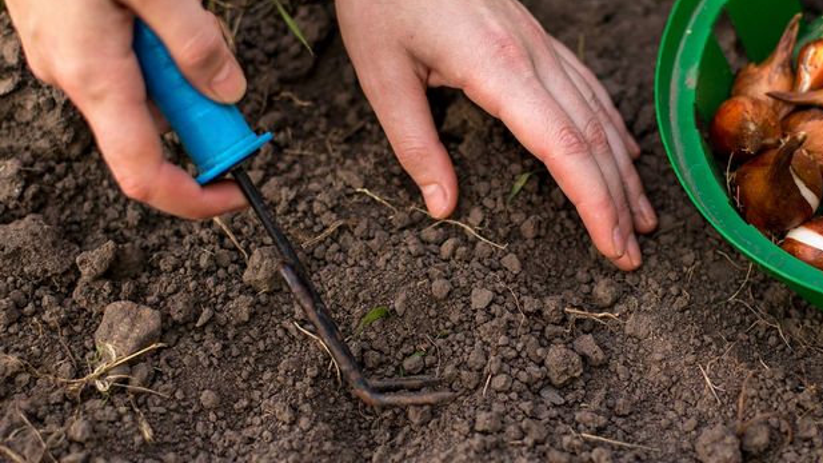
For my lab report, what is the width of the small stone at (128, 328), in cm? 2.7 cm
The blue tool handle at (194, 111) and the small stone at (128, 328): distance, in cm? 12.1 cm
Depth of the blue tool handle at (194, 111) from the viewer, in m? 0.563 m
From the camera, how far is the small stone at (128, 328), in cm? 63.7 cm
